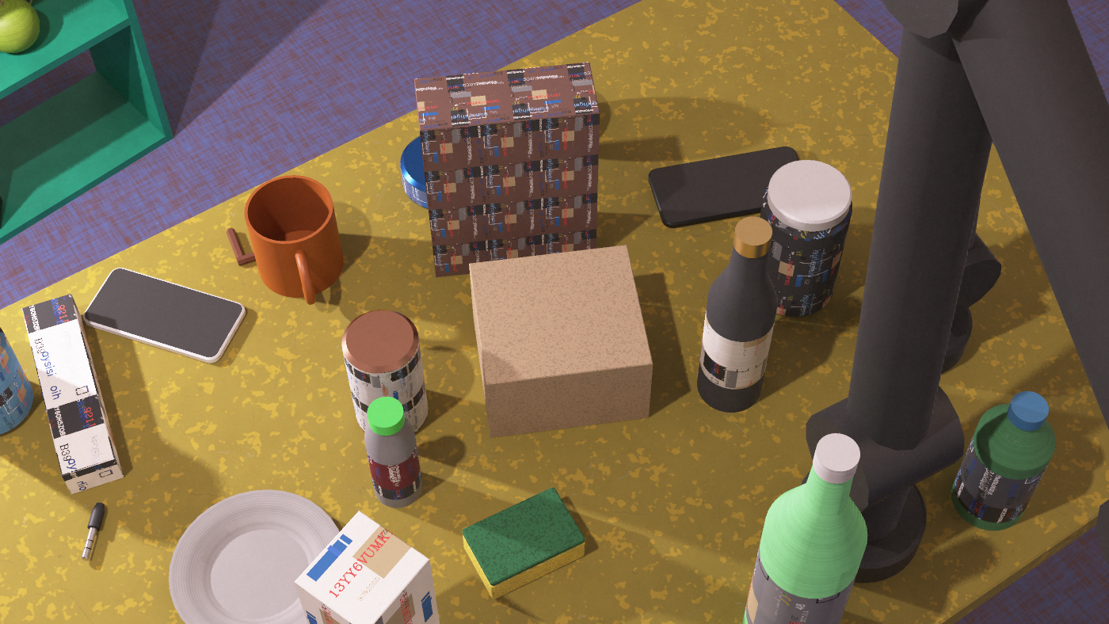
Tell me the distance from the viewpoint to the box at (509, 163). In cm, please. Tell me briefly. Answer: Roughly 141 centimetres.
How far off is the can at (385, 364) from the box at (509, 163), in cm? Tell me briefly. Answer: Estimated: 22 centimetres.
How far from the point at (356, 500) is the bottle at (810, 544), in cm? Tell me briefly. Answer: Just about 45 centimetres.
